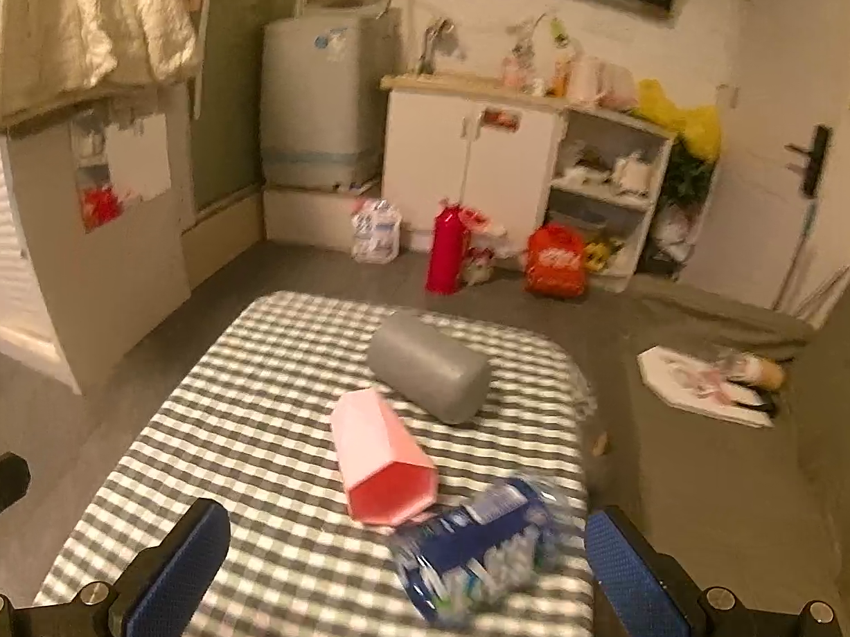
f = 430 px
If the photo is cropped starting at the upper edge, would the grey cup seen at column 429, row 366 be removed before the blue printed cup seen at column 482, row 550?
yes
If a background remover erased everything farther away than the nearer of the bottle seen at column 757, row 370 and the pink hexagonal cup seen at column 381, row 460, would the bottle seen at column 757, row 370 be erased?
yes
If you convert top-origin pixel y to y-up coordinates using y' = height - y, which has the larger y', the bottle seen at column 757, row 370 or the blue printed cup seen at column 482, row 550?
the bottle
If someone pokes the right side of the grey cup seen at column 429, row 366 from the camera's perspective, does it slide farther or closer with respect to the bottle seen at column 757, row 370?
farther
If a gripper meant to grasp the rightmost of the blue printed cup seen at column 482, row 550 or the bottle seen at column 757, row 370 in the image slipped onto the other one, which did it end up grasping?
the blue printed cup
